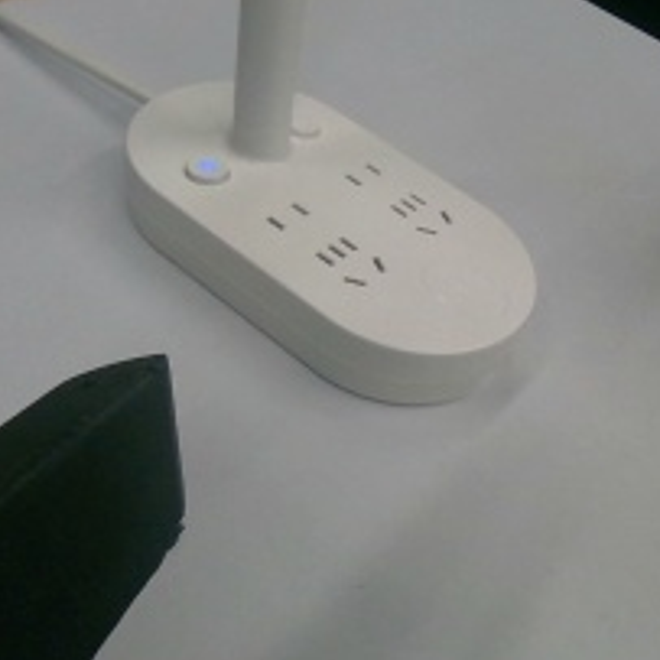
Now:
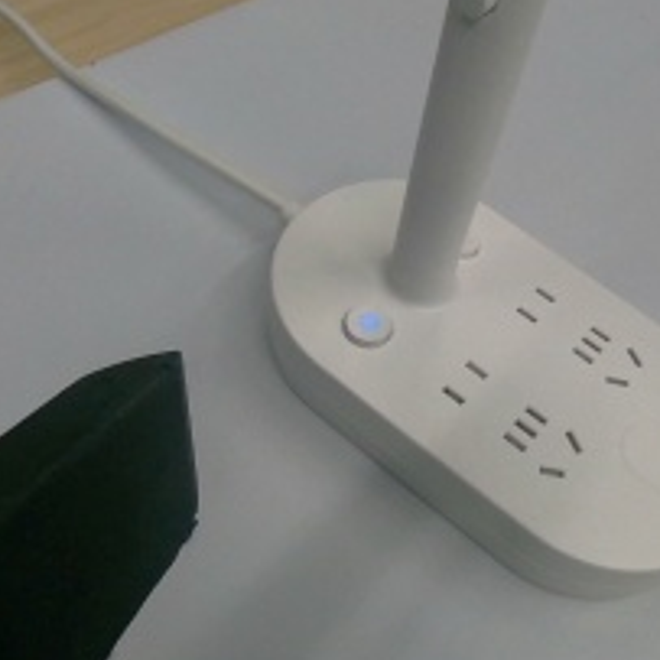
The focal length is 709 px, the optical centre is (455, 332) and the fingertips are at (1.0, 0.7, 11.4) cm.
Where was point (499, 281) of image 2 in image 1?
[332, 155]
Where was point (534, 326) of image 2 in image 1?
[358, 187]
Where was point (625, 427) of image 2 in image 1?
[428, 260]
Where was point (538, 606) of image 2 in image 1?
[346, 408]
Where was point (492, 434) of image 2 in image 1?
[306, 251]
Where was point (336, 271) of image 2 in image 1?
[184, 133]
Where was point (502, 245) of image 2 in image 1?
[340, 133]
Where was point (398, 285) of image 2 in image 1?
[238, 146]
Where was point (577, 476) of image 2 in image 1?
[377, 286]
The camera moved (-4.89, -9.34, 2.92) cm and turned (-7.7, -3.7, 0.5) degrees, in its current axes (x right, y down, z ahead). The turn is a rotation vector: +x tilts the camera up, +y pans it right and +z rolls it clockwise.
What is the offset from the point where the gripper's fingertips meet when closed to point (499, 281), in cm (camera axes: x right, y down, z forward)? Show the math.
In image 1: (332, 155)
Lens distortion: small
With the camera's turn undone = (332, 155) rotated by (7.7, 3.7, -0.5) degrees = (372, 53)
Shift in y = 53 - 281 = -228 px
Pixels from centre = 53 - 332 = -279 px
Depth = (focal length × move down - pixels from centre × move ahead) / shift = (709 × (-9.34) - (-279) × 2.92) / (-228) = (-6622.06 - (-814.68)) / (-228) = -5807.38 / (-228) = 25.5 cm
Right of the camera = (x - centre x) × depth / focal length = (499 - 455) × 25.5 / 709 = 1.6 cm
Down from the camera = (y - centre y) × depth / focal length = (281 - 332) × 25.5 / 709 = -1.8 cm
From the fingertips = (right, down, depth) - fingertips = (1.6, -1.8, 25.5) - (1.0, 0.7, 11.4) = (0.6, -2.5, 14.1) cm
Is that point where the fingertips would close? no
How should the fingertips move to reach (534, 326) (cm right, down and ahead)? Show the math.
In image 1: (358, 187)
Lens distortion: small
With the camera's turn undone = (358, 187) rotated by (7.7, 3.7, -0.5) degrees = (400, 86)
Shift in y = 86 - 326 = -240 px
Pixels from centre = 86 - 332 = -246 px
Depth = (focal length × move down - pixels from centre × move ahead) / shift = (709 × (-9.34) - (-246) × 2.92) / (-240) = (-6622.06 - (-718.32)) / (-240) = -5903.74 / (-240) = 24.6 cm
Right of the camera = (x - centre x) × depth / focal length = (534 - 455) × 24.6 / 709 = 2.7 cm
Down from the camera = (y - centre y) × depth / focal length = (326 - 332) × 24.6 / 709 = -0.2 cm
From the fingertips = (right, down, depth) - fingertips = (2.7, -0.2, 24.6) - (1.0, 0.7, 11.4) = (1.7, -0.9, 13.2) cm
Is that point where the fingertips would close? no
